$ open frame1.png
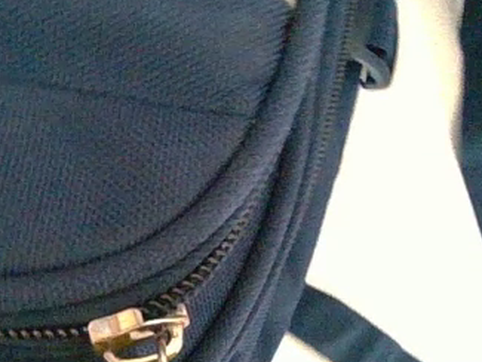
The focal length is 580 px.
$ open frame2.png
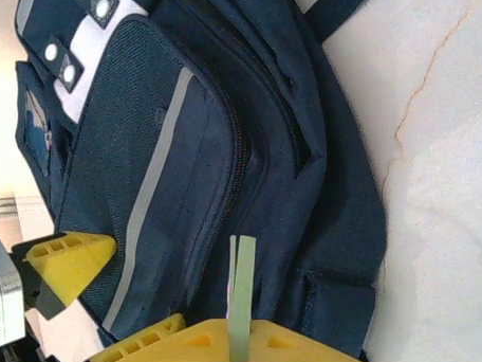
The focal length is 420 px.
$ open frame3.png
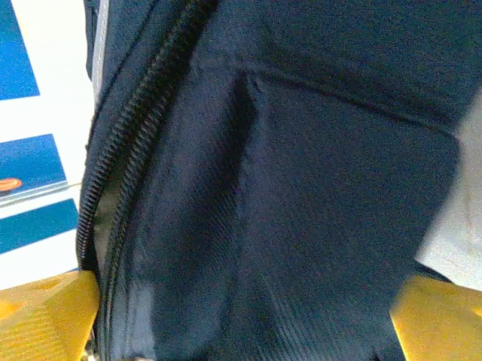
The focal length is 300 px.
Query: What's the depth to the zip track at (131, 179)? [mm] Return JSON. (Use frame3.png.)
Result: {"answer_mm": 87}
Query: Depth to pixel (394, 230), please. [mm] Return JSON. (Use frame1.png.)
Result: {"answer_mm": 280}
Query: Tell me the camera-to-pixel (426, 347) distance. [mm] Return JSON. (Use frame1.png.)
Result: {"answer_mm": 277}
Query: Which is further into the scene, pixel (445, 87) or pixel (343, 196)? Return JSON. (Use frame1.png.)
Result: {"answer": "pixel (445, 87)"}
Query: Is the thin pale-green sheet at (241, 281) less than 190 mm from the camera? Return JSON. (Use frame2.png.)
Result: {"answer": true}
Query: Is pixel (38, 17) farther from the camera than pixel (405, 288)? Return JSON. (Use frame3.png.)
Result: {"answer": true}
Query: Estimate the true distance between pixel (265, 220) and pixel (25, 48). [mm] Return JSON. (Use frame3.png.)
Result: {"answer_mm": 569}
